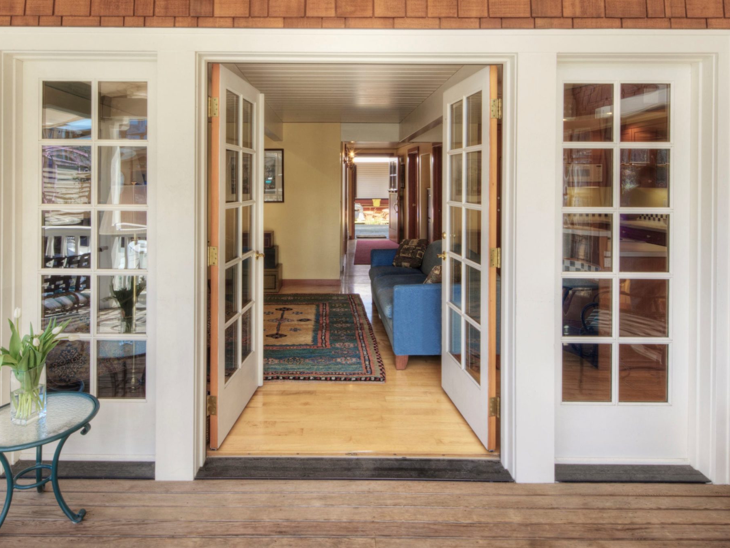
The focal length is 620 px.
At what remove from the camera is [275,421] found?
3.64 meters

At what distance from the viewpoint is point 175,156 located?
9.13 ft

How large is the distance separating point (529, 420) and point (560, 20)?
5.99ft

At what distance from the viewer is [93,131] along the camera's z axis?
2928mm

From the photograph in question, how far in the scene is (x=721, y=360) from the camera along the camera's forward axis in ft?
9.36

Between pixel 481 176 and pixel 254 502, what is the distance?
1.92 metres

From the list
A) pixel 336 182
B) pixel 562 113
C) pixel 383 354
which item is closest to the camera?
pixel 562 113

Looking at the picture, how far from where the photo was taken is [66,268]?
2.96 metres

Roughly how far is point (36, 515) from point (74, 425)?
0.59m

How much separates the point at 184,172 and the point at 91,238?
0.60m

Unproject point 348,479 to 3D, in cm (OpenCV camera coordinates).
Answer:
(-8, 96, 287)

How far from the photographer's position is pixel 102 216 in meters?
2.95

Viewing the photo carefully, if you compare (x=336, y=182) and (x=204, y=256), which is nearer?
(x=204, y=256)

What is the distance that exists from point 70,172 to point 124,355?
0.92m

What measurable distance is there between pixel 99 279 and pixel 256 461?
117 centimetres

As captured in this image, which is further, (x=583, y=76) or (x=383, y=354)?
(x=383, y=354)

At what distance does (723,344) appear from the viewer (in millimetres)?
2846

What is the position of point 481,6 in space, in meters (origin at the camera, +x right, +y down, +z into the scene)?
(0.53, -1.20, 2.80)

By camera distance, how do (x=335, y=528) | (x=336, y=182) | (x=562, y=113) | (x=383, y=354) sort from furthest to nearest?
(x=336, y=182) > (x=383, y=354) > (x=562, y=113) > (x=335, y=528)

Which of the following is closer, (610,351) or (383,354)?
(610,351)

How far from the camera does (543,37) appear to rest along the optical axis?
279 cm

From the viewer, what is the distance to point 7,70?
2.81 metres

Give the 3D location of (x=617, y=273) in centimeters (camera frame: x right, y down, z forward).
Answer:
(121, 0, 297)
